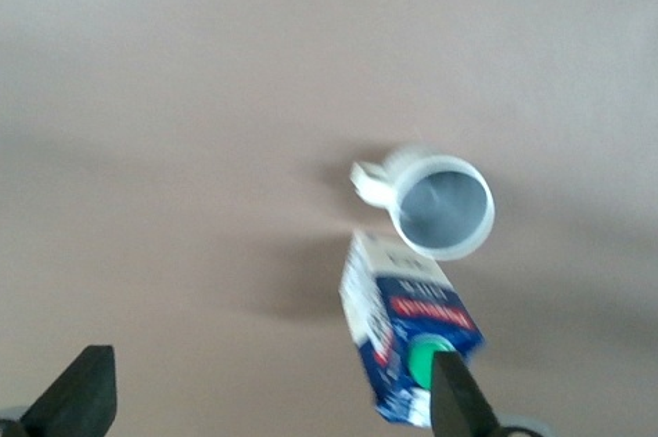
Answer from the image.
In the left-right direction, the green cap is displaced from the claw by 0.084 m to the right.
To be level with the cup, the gripper must still advance 0.371 m.
Measured sideways from the fingers, the position of the cup is 0.138 m to the right.
The green cap lies ahead of the gripper tips, along the gripper axis, by 0.185 m.
